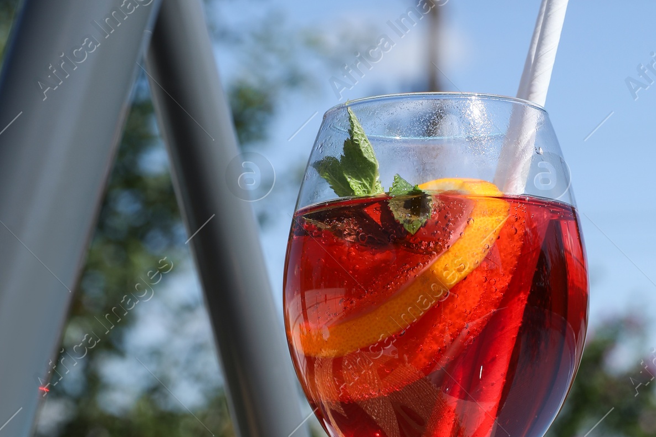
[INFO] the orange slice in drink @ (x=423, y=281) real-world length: 7 centimetres.
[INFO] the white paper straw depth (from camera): 49 centimetres.
